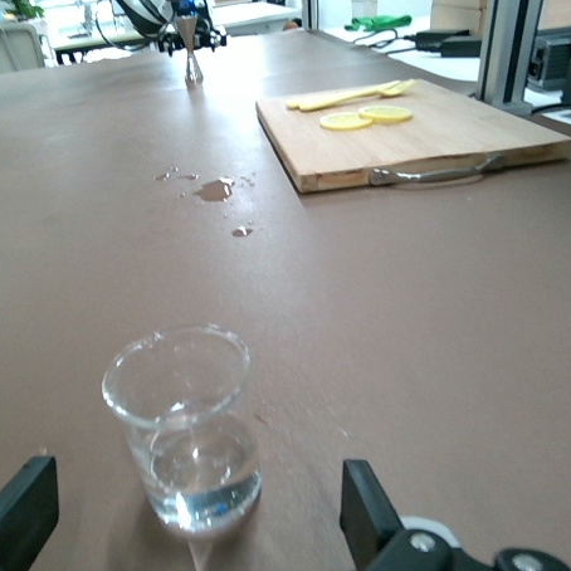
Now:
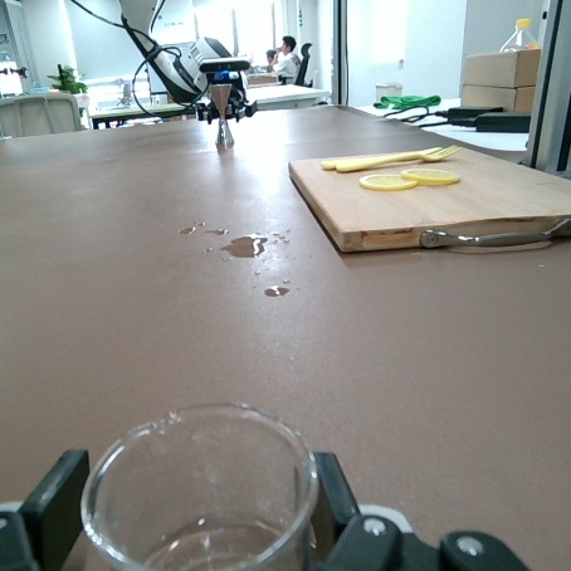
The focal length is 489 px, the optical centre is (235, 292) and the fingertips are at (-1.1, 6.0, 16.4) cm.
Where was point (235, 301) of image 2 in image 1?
[207, 242]
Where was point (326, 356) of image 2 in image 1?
[281, 286]
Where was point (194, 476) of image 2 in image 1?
[175, 375]
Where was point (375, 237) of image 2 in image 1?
[329, 178]
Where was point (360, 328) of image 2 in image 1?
[311, 261]
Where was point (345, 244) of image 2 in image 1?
[302, 186]
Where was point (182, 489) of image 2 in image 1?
[168, 386]
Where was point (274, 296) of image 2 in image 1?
[240, 236]
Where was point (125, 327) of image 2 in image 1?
[112, 271]
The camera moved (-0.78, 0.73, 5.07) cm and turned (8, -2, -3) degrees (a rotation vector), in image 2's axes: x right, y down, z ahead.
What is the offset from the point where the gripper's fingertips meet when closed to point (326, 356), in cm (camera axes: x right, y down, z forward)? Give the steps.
Same point in image 1: (281, 286)
Lens distortion: small
Without the rotation = (281, 286) rotated by (-8, 2, 3) degrees = (297, 358)
Shift in x = 297 - 326 = -29 px
Pixels from centre = 297 - 235 = 62 px
Depth = (focal length × move right - pixels from centre × move ahead) / shift = (489 × (-0.78) - 62 × 5.07) / (-29) = (-381.42 - 314.34) / (-29) = -695.76 / (-29) = 24.0 cm
Right of the camera = (x - centre x) × depth / focal length = (326 - 235) × 24.0 / 489 = 4.5 cm
Down from the camera = (y - centre y) × depth / focal length = (356 - 292) × 24.0 / 489 = 3.1 cm
Offset = (right, down, depth) - fingertips = (4.5, 3.1, 24.0) - (-1.1, 6.0, 16.4) = (5.6, -2.9, 7.6) cm
Between the fingers? no
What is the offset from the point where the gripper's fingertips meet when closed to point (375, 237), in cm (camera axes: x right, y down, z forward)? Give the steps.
Same point in image 1: (329, 178)
Lens distortion: small
Without the rotation = (329, 178) rotated by (-8, 2, 3) degrees = (349, 253)
Shift in x = 349 - 375 = -26 px
Pixels from centre = 349 - 235 = 114 px
Depth = (focal length × move right - pixels from centre × move ahead) / shift = (489 × (-0.78) - 114 × 5.07) / (-26) = (-381.42 - 577.98) / (-26) = -959.4 / (-26) = 36.9 cm
Right of the camera = (x - centre x) × depth / focal length = (375 - 235) × 36.9 / 489 = 10.6 cm
Down from the camera = (y - centre y) × depth / focal length = (237 - 292) × 36.9 / 489 = -4.2 cm
Offset = (right, down, depth) - fingertips = (10.6, -4.2, 36.9) - (-1.1, 6.0, 16.4) = (11.7, -10.2, 20.5) cm
Between the fingers? no
